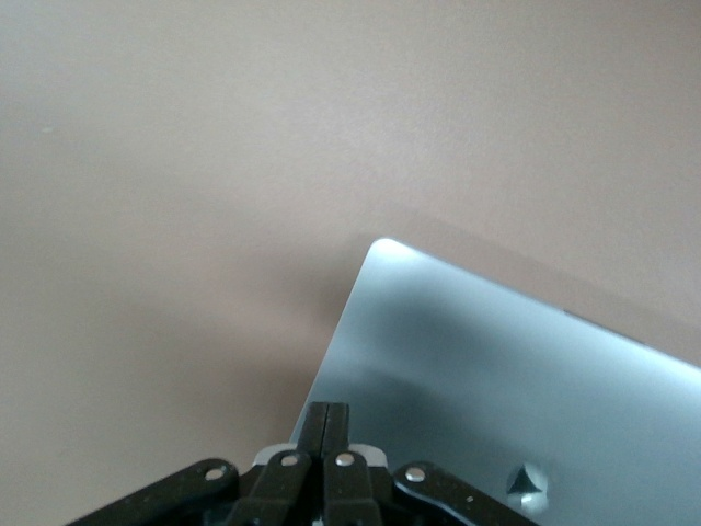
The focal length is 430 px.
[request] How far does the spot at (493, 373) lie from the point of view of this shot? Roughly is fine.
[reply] 26 centimeters.
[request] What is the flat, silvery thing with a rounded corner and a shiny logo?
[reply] Apparently a closed laptop
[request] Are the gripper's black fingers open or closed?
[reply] They look closed
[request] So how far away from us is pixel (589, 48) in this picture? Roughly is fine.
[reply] 24 centimeters.
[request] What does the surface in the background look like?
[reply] A plain, smooth beige surface
